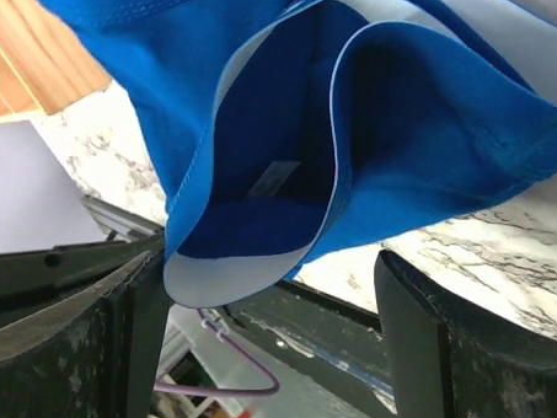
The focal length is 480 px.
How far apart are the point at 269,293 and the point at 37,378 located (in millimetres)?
308

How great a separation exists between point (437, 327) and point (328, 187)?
3.84 inches

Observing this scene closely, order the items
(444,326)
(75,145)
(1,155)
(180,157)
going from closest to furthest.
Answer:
1. (444,326)
2. (180,157)
3. (75,145)
4. (1,155)

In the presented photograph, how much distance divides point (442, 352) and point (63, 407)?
64 mm

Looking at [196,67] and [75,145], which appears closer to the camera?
[196,67]

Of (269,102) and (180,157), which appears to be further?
(180,157)

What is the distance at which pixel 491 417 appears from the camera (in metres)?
0.061

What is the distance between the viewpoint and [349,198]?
169 mm

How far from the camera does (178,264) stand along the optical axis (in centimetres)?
14.3

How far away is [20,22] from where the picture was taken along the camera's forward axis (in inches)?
11.47

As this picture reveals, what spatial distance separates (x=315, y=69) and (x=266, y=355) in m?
0.406

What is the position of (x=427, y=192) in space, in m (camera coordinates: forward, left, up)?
(0.148, -0.046, 0.005)

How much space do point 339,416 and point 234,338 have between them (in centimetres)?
16.7

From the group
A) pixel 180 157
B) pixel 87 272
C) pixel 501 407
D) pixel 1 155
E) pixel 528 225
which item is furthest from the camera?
pixel 1 155

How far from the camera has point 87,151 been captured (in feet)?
1.729

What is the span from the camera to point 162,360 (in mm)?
866

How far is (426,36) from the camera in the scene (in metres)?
0.102

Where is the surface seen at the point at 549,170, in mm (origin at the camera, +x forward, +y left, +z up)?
(111, -64, 9)

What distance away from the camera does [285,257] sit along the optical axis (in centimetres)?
14.3

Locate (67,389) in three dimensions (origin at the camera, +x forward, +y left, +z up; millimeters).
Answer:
(82, 35, -30)

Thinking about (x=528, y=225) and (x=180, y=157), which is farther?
(x=180, y=157)

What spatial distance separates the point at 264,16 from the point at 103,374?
0.105 metres

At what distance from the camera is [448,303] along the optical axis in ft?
0.316
